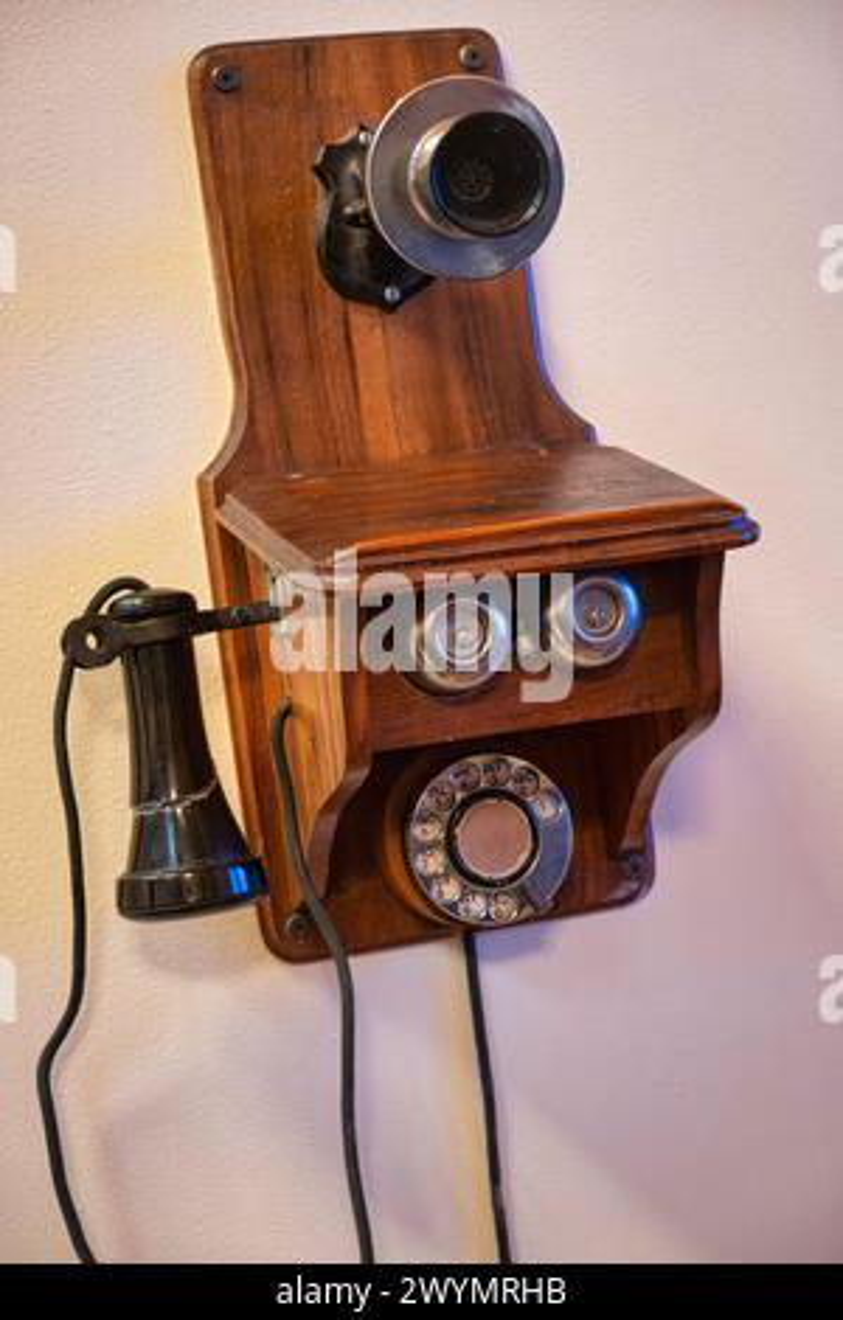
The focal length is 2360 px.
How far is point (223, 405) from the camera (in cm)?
121.5
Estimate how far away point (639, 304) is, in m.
1.29
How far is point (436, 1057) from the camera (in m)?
1.28
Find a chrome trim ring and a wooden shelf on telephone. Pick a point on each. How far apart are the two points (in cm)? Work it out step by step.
Chrome trim ring: pixel (411, 192), depth ≈ 109.5 cm
Wooden shelf on telephone: pixel (481, 512), depth ≈ 107.0 cm
Gap in the image plane ≈ 15.4 cm
Depth gap = 109.5 − 107.0 = 2.5 cm
Distance = √(gap in the image plane² + depth gap²) = √(15.4² + 2.5²) = 15.6 cm
